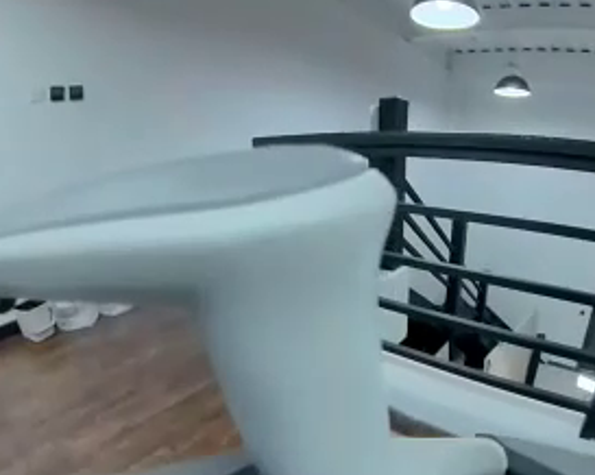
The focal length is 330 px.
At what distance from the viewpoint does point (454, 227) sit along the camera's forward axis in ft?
11.11

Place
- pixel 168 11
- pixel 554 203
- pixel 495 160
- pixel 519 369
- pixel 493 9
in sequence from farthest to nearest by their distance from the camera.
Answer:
pixel 554 203, pixel 519 369, pixel 493 9, pixel 168 11, pixel 495 160

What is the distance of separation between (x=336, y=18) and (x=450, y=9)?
5.275 ft

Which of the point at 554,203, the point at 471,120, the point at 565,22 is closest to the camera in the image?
the point at 565,22

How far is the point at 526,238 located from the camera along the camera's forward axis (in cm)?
494.9

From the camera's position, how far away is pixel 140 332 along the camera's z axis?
189.7 cm

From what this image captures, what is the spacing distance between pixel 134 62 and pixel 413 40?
3.79 meters

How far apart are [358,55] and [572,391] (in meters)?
6.43

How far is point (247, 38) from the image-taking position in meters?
2.74

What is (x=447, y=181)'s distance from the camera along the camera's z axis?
19.209 feet

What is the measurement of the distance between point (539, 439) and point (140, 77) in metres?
2.98

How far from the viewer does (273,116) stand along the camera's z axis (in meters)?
3.10

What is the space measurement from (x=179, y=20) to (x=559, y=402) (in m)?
3.17

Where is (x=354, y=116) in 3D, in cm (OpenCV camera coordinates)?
(62.0, -145.2, 384.2)

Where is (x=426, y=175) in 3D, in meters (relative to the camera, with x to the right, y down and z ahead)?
(2.260, -1.174, 5.623)

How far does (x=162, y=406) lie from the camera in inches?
49.80

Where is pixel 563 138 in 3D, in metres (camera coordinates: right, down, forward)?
(0.636, -0.273, 0.631)

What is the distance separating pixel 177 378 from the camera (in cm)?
145.5

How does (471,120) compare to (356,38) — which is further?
(471,120)

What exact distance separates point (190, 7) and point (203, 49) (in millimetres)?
335

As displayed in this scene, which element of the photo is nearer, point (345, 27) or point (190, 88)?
point (190, 88)

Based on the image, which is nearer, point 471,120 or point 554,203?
point 554,203

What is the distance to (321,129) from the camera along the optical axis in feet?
11.63
